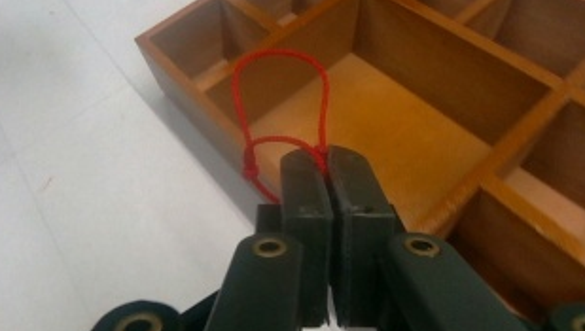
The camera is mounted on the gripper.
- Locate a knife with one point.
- not in view
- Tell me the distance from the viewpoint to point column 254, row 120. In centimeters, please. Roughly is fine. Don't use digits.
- twenty-six centimetres
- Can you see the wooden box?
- yes
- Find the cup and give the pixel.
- not in frame
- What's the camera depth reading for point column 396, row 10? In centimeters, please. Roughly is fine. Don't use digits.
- twenty-three centimetres
